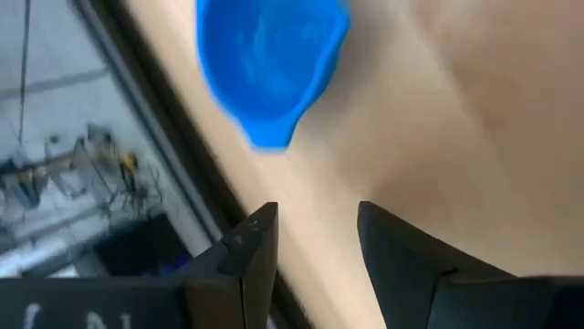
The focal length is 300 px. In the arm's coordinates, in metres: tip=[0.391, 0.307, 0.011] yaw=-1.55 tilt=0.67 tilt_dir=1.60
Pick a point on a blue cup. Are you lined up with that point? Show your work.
Blue cup: at (269, 63)
Where the gripper would land, going straight down: (337, 207)
Error right in the picture ≈ -0.022 m
Error up in the picture ≈ 0.054 m
Picture right, in the arm's axes = (cos(yaw), sin(yaw)) = (cos(-1.55), sin(-1.55)) = (0.021, -1.000)
Picture up, in the arm's axes = (-sin(yaw), cos(yaw)) = (1.000, 0.021)
Move = error right * picture right + error up * picture up = -0.022 * (0.021, -1.000) + 0.054 * (1.000, 0.021) = (0.054, 0.023) m
Target = tip + move = (0.391, 0.307) + (0.054, 0.023) = (0.445, 0.330) m
Length of the move = sqrt(0.054^2 + 0.023^2) = 0.059 m
Lined up (within 0.02 m)? 0.059 >= 0.02, so no
